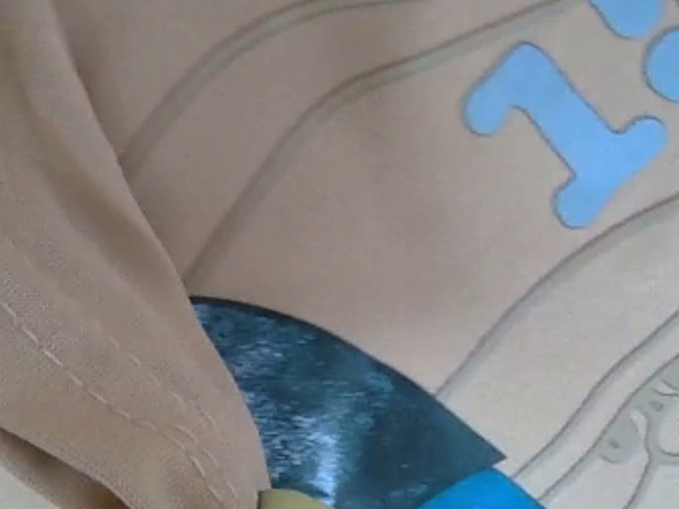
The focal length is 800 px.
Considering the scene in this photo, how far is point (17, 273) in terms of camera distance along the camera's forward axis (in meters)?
0.086

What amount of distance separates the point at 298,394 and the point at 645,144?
60mm

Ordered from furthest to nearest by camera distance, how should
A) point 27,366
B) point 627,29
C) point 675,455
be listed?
point 675,455 → point 627,29 → point 27,366

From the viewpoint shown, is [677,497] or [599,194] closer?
[599,194]

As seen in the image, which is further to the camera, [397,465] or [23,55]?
[397,465]

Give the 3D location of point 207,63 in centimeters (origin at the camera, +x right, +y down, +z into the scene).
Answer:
(-1.6, -2.4, 9.7)

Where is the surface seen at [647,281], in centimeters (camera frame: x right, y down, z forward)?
(4.5, 0.4, 12.5)

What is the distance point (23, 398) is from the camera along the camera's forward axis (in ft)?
0.274

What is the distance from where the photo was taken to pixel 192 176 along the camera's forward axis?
0.336 feet

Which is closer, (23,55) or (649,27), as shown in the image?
(23,55)

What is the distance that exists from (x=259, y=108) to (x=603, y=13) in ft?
0.151

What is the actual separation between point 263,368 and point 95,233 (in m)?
0.033

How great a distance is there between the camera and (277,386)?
0.379 ft

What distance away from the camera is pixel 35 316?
0.085 m

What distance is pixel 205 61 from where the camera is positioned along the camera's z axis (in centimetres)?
9.7

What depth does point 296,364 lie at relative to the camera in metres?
0.115

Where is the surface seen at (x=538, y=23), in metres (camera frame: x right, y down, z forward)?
(0.025, -0.030, 0.105)

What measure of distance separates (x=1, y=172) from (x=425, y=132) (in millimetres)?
54

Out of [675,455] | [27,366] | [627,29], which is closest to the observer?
[27,366]

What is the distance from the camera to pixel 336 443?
12.2 centimetres

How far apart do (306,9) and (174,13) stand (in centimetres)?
1.6

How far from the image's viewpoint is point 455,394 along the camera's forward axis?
0.411ft
